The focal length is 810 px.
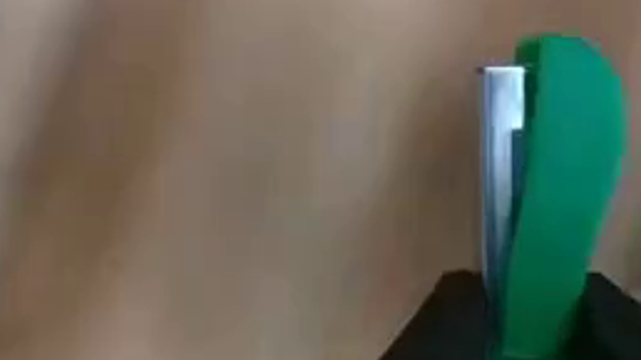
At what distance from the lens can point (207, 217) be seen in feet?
0.397

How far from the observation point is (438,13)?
0.417 feet

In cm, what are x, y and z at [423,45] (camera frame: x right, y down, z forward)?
(1.7, -2.1, 12.7)

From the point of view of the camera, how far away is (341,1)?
12.2cm

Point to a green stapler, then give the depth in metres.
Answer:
(535, 192), 0.092 metres

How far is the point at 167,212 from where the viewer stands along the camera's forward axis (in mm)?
119

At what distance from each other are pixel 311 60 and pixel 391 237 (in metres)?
0.031

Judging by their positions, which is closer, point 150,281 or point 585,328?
point 585,328

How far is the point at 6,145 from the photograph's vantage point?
112mm

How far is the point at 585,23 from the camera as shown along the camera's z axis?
0.135 m

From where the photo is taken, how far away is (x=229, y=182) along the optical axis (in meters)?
0.121

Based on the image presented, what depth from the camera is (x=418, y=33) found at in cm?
12.6

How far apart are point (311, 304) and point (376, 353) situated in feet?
0.048

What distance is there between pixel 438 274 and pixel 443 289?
3.6 cm

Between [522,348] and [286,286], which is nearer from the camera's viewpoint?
[522,348]

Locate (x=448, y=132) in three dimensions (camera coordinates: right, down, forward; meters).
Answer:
(0.021, -0.008, 0.131)

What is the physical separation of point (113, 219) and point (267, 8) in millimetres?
36
